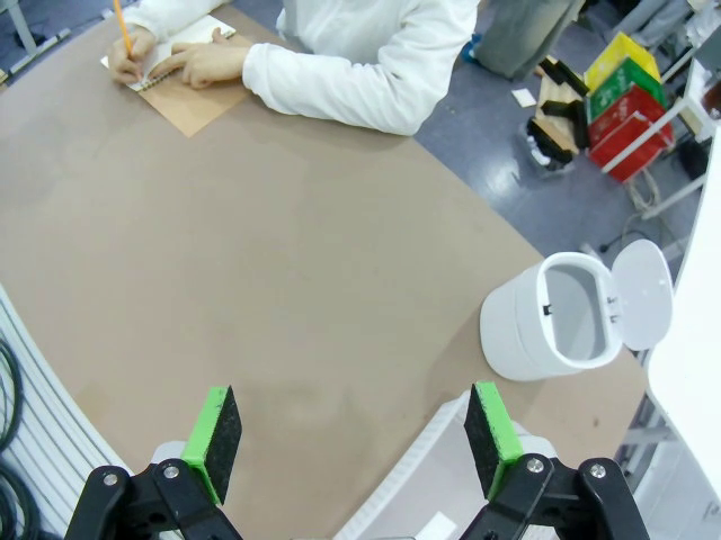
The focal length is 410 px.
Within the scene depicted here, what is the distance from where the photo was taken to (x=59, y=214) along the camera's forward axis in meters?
0.454

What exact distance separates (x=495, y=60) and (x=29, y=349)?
86.79 inches

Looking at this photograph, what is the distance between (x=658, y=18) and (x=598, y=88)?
111.4 cm

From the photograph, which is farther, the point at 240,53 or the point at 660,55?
the point at 660,55

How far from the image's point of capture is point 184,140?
1.721 ft

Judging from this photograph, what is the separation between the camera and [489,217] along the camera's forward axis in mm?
582

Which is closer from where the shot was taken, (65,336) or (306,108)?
(65,336)

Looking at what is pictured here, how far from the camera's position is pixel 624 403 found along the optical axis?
1.761 ft

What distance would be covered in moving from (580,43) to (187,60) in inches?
115.75

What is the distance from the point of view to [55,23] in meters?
1.508

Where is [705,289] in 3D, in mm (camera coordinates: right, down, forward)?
(759, 16, 676)

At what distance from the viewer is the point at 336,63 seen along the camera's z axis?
1.717 feet

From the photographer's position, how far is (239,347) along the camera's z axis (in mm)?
459

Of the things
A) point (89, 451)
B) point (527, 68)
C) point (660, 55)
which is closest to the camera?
point (89, 451)

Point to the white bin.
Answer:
(552,326)

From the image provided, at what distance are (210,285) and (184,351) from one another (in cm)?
8.6

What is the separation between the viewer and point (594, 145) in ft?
6.067

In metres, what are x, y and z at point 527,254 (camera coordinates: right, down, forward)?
(0.247, -0.041, 0.576)
